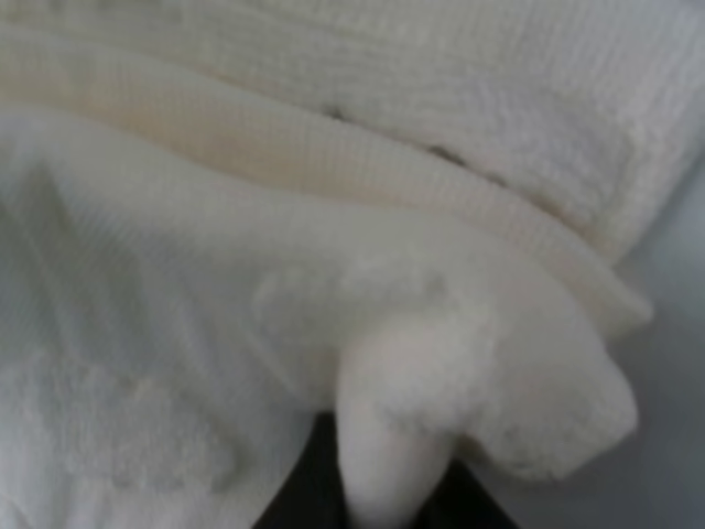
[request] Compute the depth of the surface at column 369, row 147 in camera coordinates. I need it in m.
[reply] Somewhere near 0.089 metres.
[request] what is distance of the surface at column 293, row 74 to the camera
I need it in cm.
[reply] It's 9.0 centimetres away.
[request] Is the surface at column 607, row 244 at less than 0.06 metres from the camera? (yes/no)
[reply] No
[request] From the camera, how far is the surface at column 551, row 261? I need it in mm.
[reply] 89 millimetres or so.
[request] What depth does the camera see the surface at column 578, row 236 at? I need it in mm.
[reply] It's roughly 89 millimetres from the lens.
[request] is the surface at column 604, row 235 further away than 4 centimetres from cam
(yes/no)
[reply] Yes
